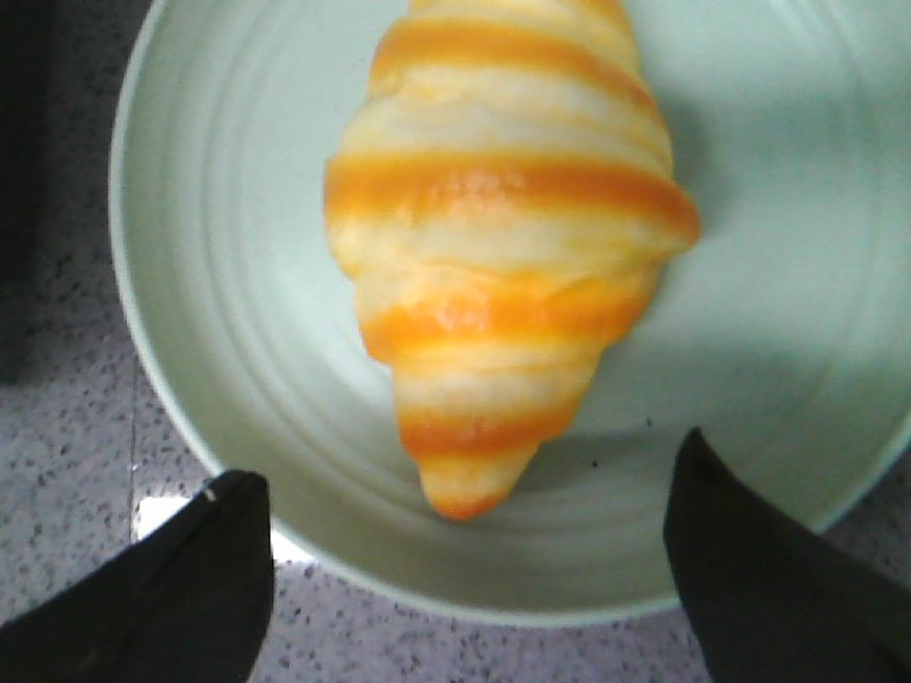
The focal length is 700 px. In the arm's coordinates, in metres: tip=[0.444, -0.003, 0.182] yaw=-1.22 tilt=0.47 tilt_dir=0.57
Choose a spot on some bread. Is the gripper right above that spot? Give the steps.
Bread: pixel (507, 209)
Spot straight below the gripper: (487, 487)
Offset right in the picture ~ 0.006 m
Offset up in the picture ~ 0.055 m
Picture right, in the arm's axes = (cos(yaw), sin(yaw)) = (cos(-1.22), sin(-1.22)) = (0.344, -0.939)
Picture up, in the arm's axes = (-sin(yaw), cos(yaw)) = (0.939, 0.344)
Move = offset right * picture right + offset up * picture up = 0.006 * (0.344, -0.939) + 0.055 * (0.939, 0.344) = (0.054, 0.013) m
Target = tip + move = (0.444, -0.003) + (0.054, 0.013) = (0.498, 0.010) m
Distance to move = sqrt(0.054**2 + 0.013**2) = 0.056 m
Lined up (within 0.02 m)? 0.056 >= 0.02, so no
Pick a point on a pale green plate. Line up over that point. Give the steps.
Pale green plate: pixel (773, 340)
Spot straight below the gripper: (487, 487)
Offset right in the picture ~ 0.068 m
Offset up in the picture ~ 0.032 m
Picture right, in the arm's axes = (cos(yaw), sin(yaw)) = (cos(-1.22), sin(-1.22)) = (0.344, -0.939)
Picture up, in the arm's axes = (-sin(yaw), cos(yaw)) = (0.939, 0.344)
Move = offset right * picture right + offset up * picture up = 0.068 * (0.344, -0.939) + 0.032 * (0.939, 0.344) = (0.053, -0.053) m
Target = tip + move = (0.444, -0.003) + (0.053, -0.053) = (0.497, -0.056) m
Distance to move = sqrt(0.053**2 + (-0.053)**2) = 0.075 m
Lined up before the move (within 0.02 m)? 0.075 >= 0.02, so no
